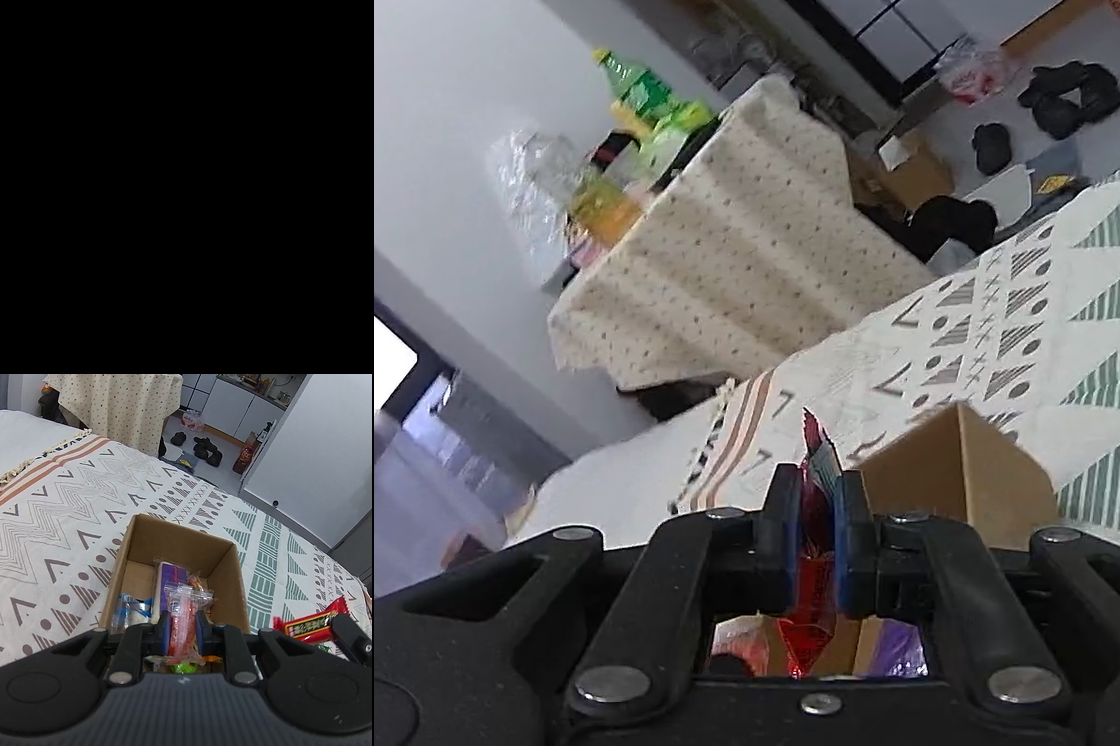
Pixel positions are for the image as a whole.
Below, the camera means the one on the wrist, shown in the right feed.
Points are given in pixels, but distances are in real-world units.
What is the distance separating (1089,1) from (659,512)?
2.375m

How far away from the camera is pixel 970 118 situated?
2.354 metres

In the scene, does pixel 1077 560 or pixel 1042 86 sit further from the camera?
pixel 1042 86

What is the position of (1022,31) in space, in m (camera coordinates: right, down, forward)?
(1.045, -1.313, 2.320)

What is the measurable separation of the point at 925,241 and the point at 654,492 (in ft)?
3.206

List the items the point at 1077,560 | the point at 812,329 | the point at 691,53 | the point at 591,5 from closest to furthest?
the point at 1077,560 < the point at 812,329 < the point at 591,5 < the point at 691,53

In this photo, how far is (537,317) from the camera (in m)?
1.891

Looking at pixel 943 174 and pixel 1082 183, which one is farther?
pixel 943 174

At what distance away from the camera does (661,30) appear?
9.901 ft

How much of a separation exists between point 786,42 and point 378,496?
2821mm

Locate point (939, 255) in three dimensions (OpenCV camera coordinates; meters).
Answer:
(0.393, -0.239, 1.382)

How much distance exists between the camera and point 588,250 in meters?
1.239

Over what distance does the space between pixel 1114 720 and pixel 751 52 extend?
3.368 metres

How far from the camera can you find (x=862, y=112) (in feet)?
10.887

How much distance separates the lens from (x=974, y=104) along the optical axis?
2.400m

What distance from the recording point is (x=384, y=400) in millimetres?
2777

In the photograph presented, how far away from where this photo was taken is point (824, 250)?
40.73 inches
